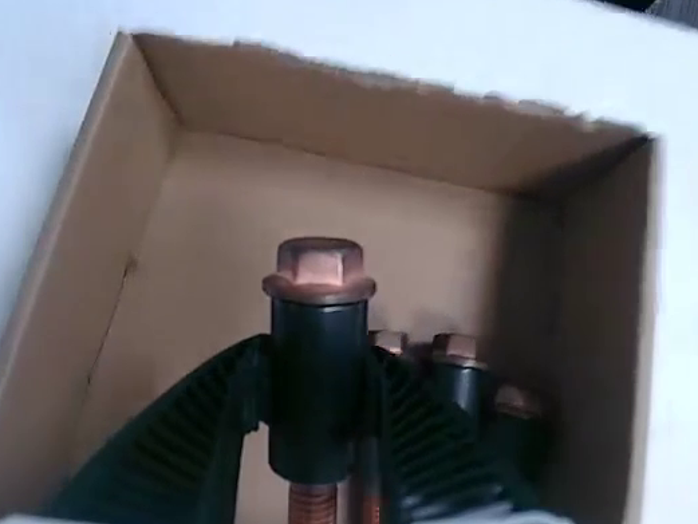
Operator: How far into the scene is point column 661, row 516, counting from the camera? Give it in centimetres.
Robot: 19.8 cm
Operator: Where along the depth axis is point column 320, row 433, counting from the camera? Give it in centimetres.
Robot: 11.8 cm
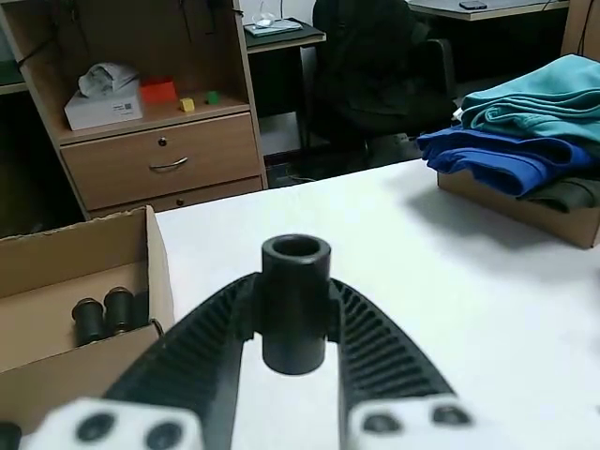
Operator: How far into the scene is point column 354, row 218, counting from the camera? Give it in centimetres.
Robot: 38.3 cm
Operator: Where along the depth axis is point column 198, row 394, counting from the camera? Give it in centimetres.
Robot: 8.4 cm
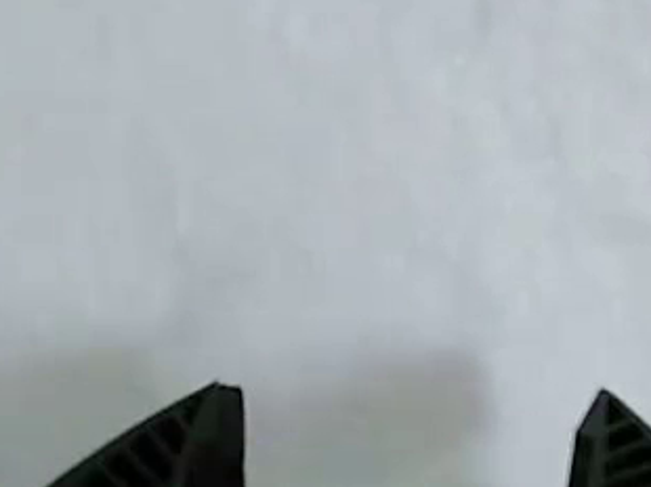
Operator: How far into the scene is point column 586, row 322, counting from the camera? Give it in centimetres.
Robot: 15.8 cm
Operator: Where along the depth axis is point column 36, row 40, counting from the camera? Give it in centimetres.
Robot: 15.8 cm
